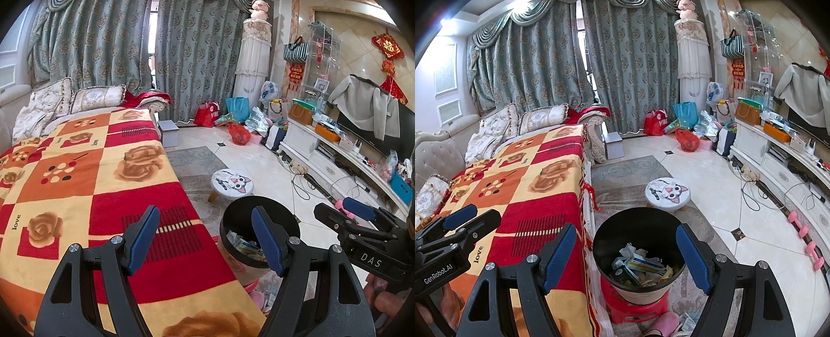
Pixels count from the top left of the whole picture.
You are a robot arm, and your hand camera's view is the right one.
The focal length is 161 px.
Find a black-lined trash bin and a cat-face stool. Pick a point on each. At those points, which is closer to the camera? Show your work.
Black-lined trash bin: pixel (638, 233), depth ≈ 41.3 cm
Cat-face stool: pixel (668, 193), depth ≈ 86.6 cm
Comparison: 41.3 < 86.6
Closer: black-lined trash bin
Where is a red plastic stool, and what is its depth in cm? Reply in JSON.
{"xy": [630, 309], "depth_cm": 37.3}
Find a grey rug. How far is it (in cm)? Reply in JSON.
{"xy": [625, 171], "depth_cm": 138.9}
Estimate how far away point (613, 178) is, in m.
1.33
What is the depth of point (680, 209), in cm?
97.7
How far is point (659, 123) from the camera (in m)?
1.99
